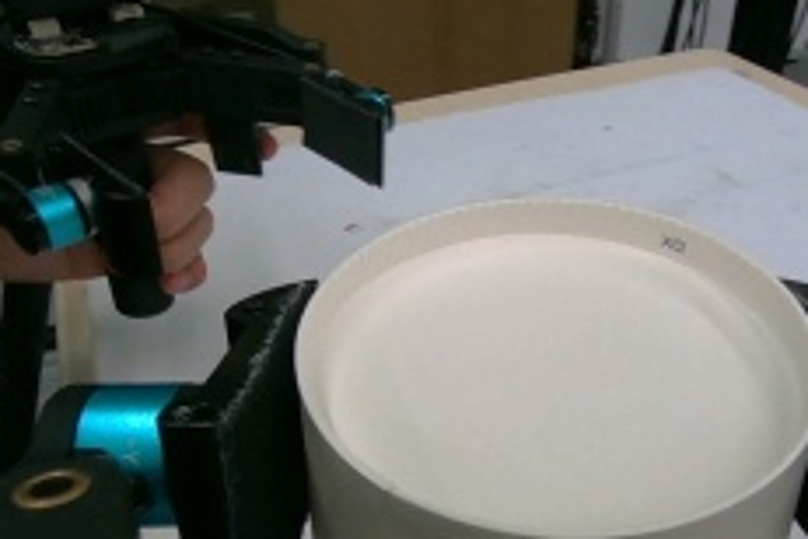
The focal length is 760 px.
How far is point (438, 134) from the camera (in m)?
0.531
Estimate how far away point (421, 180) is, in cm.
47.9
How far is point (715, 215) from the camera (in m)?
0.440
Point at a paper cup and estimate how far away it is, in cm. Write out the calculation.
Location: (564, 372)
Edge pixels: (313, 500), (795, 500)
Span in pixels = 795 − 313 = 482 px
Real span ≈ 5.2 cm
Depth = focal length × real span / span in pixels = 760 × 5.2 / 482 = 8.2 cm
